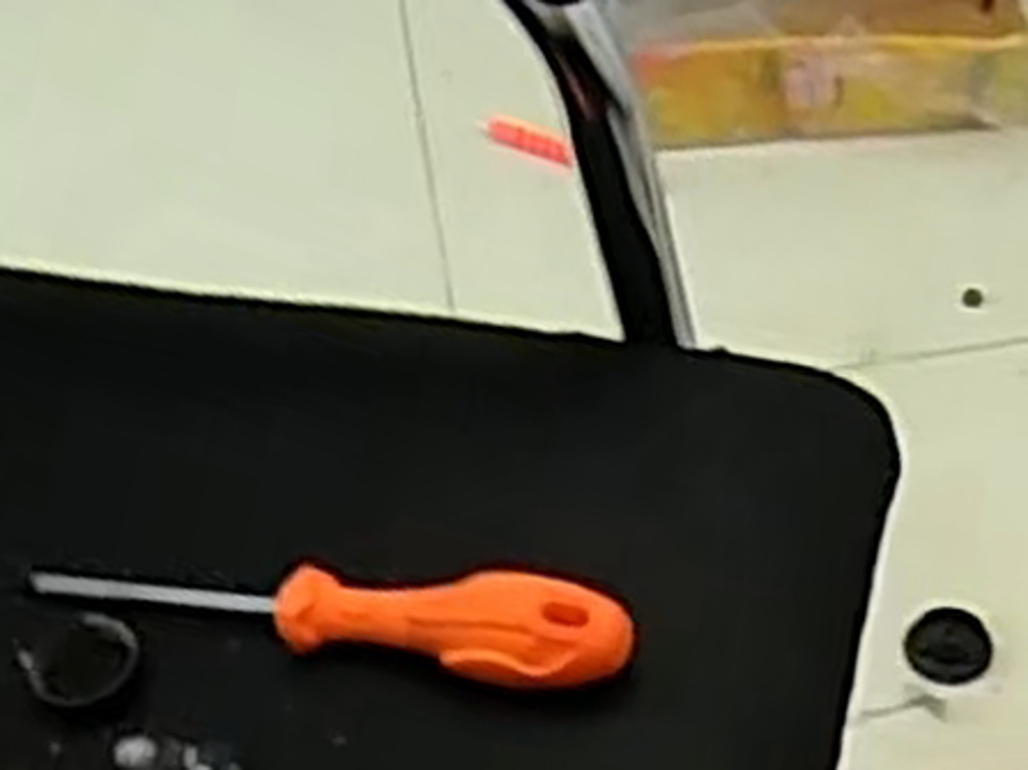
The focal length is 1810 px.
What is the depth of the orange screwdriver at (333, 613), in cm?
54.4
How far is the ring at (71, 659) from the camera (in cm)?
54.6
